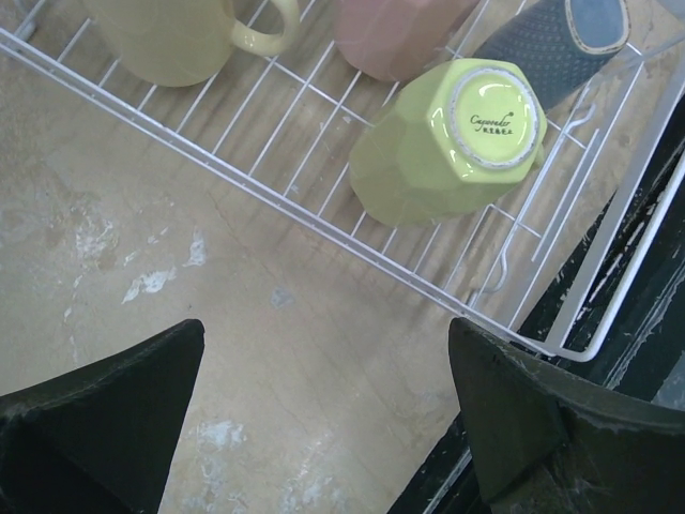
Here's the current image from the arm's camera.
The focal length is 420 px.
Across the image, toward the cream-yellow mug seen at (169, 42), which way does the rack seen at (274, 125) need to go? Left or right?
left
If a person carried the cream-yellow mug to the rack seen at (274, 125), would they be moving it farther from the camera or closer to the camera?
farther
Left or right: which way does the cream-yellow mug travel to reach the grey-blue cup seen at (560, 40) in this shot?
right
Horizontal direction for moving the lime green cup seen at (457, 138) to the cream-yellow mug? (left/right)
left
